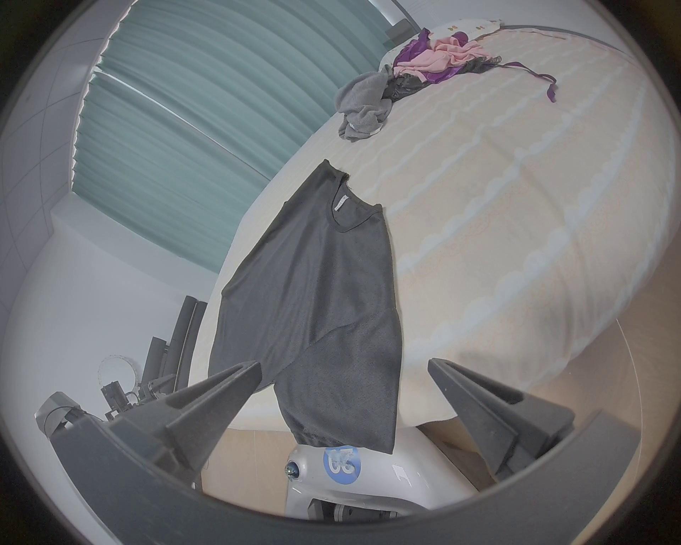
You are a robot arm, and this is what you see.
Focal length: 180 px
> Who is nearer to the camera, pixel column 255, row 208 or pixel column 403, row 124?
pixel column 403, row 124
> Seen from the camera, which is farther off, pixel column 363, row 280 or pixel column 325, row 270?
pixel column 325, row 270
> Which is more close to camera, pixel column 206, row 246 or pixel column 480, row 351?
pixel column 480, row 351
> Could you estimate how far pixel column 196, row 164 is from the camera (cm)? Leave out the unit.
129.7
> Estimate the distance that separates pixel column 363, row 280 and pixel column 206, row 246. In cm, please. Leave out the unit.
258.2
